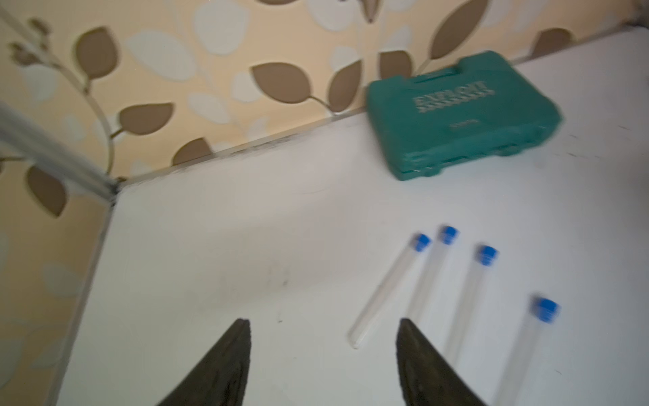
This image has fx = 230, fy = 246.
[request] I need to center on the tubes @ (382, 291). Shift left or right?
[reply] Going by the photo, right.
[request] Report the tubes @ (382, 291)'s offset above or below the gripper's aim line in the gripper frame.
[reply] Move 13.8 cm down.
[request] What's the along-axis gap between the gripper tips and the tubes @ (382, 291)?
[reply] 14.8 cm forward.
